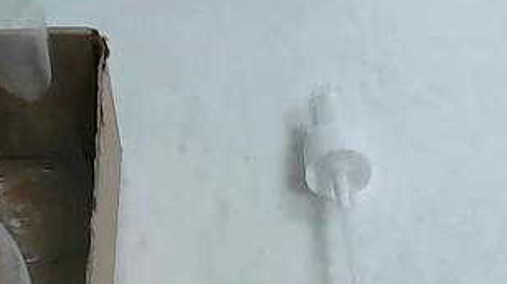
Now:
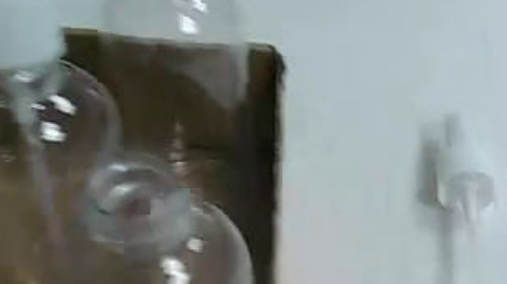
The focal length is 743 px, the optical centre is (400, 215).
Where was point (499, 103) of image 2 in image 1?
[371, 78]
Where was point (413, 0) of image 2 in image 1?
out of view
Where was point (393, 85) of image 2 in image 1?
[252, 67]
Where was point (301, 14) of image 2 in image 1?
out of view
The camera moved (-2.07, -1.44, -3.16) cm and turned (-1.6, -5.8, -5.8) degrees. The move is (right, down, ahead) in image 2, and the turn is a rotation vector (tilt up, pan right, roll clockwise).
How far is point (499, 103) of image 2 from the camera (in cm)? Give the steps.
Same point in image 1: (371, 78)
Lens distortion: small
Corrected for the turn = (371, 78) rotated by (1.6, 5.8, 5.8) degrees = (461, 58)
Parallax in y = 58 − 103 = -45 px
Pixels from centre = 58 − 215 = -157 px
Depth = (focal length × move down − pixels from centre × move ahead) / parallax = (743 × (-1.44) − (-157) × (-3.16)) / (-45) = (-1069.92 − 496.12) / (-45) = -1566.04 / (-45) = 34.8 cm
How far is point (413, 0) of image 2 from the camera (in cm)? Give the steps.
Same point in image 1: out of view, so can't triangulate
Depth by eye ≈ 39.2 cm
